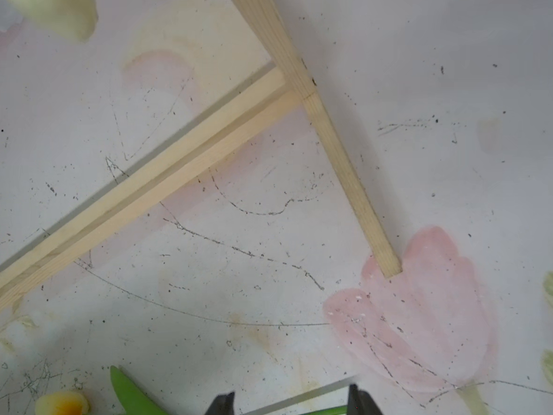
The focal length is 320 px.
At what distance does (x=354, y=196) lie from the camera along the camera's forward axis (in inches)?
8.02

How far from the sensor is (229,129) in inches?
8.63

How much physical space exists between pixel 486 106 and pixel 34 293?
1.440 feet

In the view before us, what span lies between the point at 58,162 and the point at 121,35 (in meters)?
0.134

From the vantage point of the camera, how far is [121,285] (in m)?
0.298

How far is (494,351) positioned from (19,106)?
48.5 centimetres

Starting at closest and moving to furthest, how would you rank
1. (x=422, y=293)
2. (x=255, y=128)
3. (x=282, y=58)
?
(x=282, y=58) < (x=422, y=293) < (x=255, y=128)

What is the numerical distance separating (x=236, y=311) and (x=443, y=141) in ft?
0.631

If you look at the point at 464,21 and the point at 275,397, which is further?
the point at 275,397

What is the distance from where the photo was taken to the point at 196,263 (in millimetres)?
270

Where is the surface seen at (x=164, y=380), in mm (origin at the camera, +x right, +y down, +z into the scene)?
(-100, 144, 276)

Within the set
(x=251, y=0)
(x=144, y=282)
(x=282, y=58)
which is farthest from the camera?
(x=144, y=282)

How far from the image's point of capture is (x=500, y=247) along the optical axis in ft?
0.631

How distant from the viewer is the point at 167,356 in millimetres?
276

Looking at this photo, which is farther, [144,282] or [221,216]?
[144,282]

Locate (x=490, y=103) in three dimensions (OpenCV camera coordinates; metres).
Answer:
(0.136, -0.061, 0.200)

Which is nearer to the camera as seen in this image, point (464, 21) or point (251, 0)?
point (251, 0)

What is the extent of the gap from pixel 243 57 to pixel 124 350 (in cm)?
26.6

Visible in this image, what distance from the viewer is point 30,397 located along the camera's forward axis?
13.19 inches

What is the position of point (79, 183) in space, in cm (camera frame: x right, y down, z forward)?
(-19.5, -2.1, 32.2)

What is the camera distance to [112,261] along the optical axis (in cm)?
30.3

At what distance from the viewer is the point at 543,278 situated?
0.183 meters

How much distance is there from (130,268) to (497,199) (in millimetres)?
299
